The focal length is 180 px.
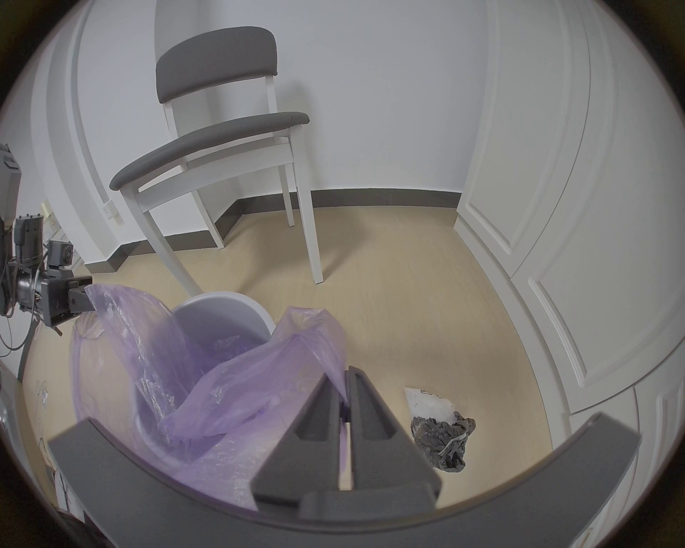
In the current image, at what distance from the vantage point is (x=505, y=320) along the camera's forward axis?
42.5 centimetres

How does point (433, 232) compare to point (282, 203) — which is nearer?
point (433, 232)

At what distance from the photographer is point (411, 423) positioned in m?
0.280

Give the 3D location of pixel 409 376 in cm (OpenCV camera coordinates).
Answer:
(14.7, 22.3, 36.2)

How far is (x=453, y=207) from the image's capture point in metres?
0.882

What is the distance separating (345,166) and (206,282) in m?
0.746

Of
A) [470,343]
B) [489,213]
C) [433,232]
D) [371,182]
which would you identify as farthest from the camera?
[371,182]

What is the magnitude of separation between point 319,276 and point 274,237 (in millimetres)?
334

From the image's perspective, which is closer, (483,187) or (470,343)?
(470,343)

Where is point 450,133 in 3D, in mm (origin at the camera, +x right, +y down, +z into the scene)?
(479, -624, 618)

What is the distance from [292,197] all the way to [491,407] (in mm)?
1066

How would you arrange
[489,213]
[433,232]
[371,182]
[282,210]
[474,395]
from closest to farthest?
[474,395] → [489,213] → [433,232] → [371,182] → [282,210]

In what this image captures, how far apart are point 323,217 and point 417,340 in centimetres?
64.8

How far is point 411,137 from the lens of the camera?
0.651 m

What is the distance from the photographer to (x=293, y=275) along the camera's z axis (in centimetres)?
58.3

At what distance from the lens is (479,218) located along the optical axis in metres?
0.539

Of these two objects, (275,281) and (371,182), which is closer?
(275,281)

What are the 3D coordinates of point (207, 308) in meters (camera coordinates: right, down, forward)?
(-0.205, 0.049, 0.241)

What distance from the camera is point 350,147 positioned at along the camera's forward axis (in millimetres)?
699

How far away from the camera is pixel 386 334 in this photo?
435 mm

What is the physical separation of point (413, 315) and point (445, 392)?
20.6cm

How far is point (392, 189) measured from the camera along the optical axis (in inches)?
32.80

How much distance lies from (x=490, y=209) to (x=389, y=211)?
0.457 m
